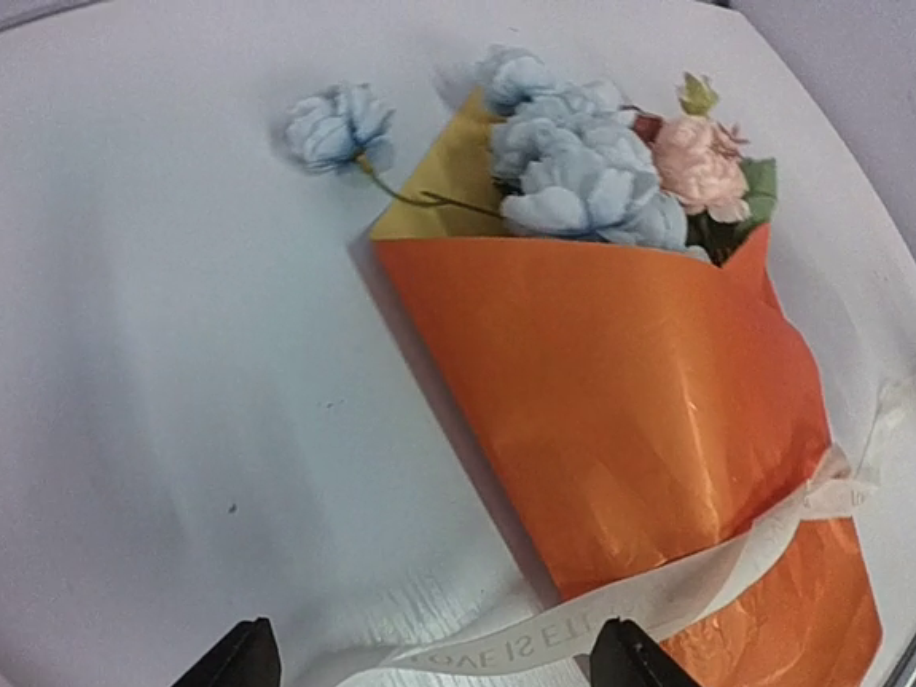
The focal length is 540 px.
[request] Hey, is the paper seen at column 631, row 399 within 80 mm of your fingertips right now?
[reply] no
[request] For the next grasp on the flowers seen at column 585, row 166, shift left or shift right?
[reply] right
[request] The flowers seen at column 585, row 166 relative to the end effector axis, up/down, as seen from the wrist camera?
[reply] 74 mm up
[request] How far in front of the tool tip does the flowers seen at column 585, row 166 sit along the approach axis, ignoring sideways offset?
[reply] 163 mm
